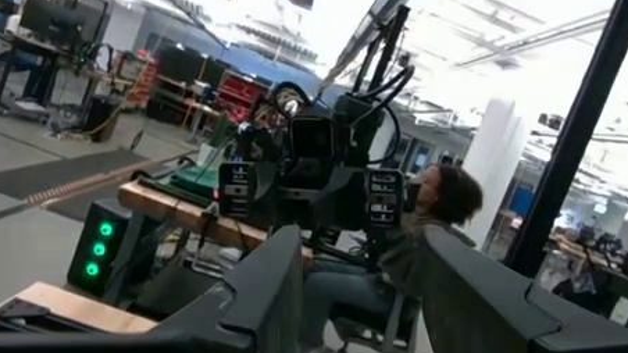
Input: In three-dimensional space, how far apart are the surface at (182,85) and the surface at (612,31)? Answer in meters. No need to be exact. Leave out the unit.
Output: 5.4
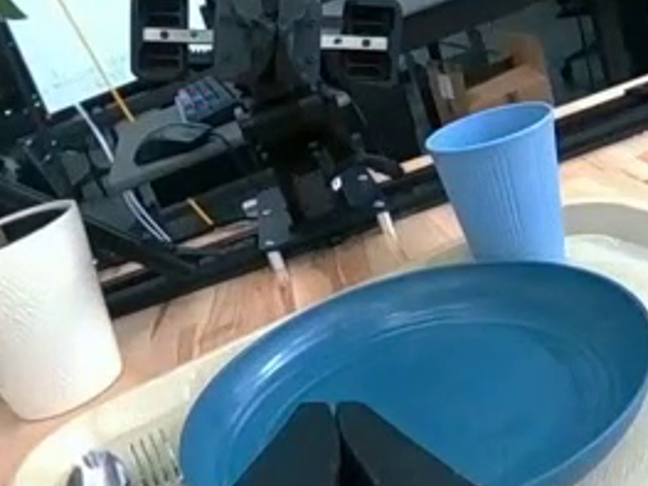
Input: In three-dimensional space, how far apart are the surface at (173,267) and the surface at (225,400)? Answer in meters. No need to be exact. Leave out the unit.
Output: 0.3
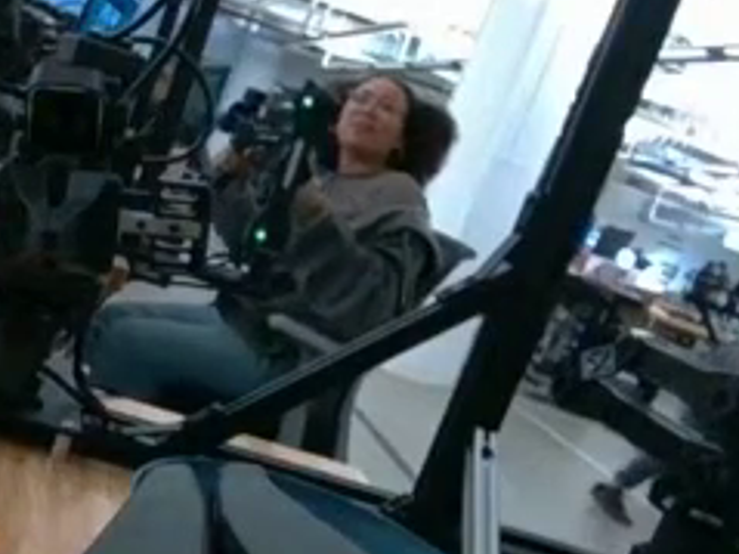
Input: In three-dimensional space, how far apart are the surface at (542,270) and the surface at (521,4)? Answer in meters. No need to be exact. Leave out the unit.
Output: 4.7
